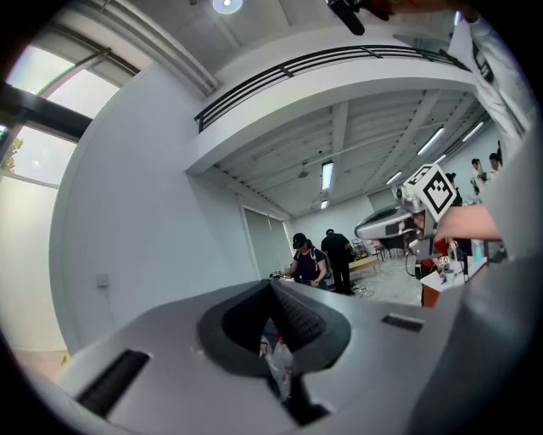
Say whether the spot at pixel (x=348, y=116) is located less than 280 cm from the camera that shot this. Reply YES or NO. YES
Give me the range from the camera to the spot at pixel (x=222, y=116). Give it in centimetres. Approximately 120 cm.
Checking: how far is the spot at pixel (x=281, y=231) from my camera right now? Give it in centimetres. 435 cm.
